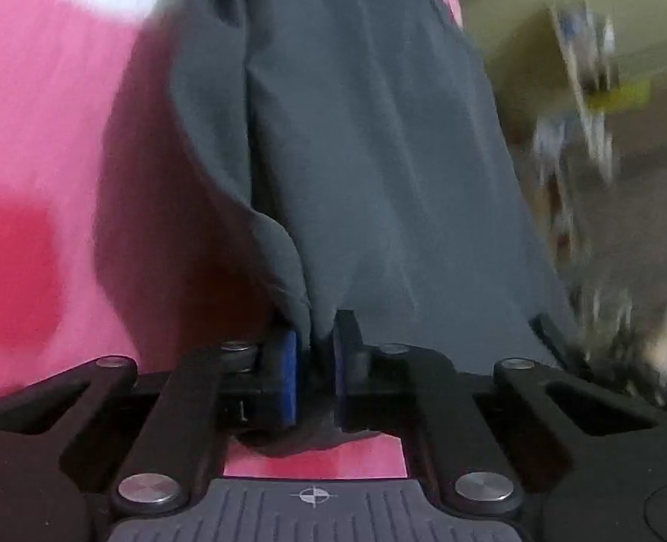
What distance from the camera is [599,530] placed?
5.7 cm

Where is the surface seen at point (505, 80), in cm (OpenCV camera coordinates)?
(71.0, -76.1, 217.6)

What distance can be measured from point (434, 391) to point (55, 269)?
0.119 meters

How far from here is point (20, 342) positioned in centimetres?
14.3

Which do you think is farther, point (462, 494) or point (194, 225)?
point (194, 225)

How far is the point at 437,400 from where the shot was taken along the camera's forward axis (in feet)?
0.290

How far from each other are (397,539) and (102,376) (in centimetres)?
5.8

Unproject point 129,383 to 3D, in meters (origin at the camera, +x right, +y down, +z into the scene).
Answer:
(-0.035, 0.020, 0.094)

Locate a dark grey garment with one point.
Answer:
[361, 116]

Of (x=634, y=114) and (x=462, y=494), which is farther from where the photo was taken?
(x=634, y=114)

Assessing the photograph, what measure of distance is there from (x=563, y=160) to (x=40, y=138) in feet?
10.219

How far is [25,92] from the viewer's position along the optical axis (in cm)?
15.4

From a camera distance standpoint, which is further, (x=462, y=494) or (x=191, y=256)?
(x=191, y=256)

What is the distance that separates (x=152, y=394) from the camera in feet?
0.303

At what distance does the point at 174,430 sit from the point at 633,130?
128.36 inches

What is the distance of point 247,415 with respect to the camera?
100mm

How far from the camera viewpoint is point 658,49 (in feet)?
6.697

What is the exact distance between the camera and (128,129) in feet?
0.618
